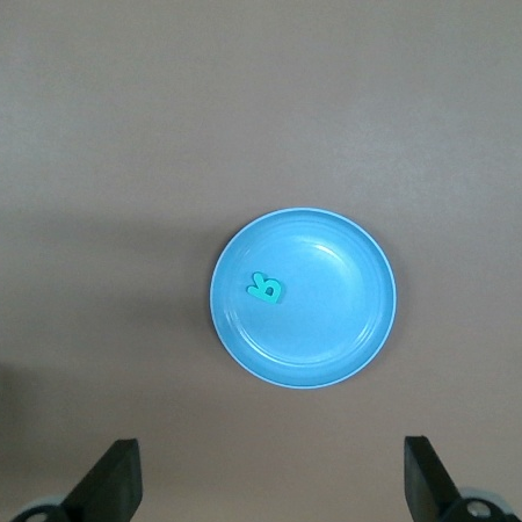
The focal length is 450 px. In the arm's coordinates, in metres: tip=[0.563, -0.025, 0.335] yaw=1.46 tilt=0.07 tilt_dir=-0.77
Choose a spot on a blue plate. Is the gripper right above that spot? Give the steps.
Blue plate: at (304, 287)
Where the gripper would land: (302, 283)
Offset right in the picture ≈ 0.002 m
Offset up in the picture ≈ -0.004 m
Picture right, in the arm's axes = (cos(yaw), sin(yaw)) = (cos(1.46), sin(1.46)) = (0.111, 0.994)
Picture up, in the arm's axes = (-sin(yaw), cos(yaw)) = (-0.994, 0.111)
Move = offset right × picture right + offset up × picture up = 0.002 × (0.111, 0.994) + (-0.004) × (-0.994, 0.111) = (0.004, 0.002) m
Goal = tip + move = (0.563, -0.025) + (0.004, 0.002) = (0.567, -0.023) m
Length of the move = √(0.004² + 0.002²) = 0.004 m
Lined up (within 0.02 m)? 0.004 < 0.02, so yes
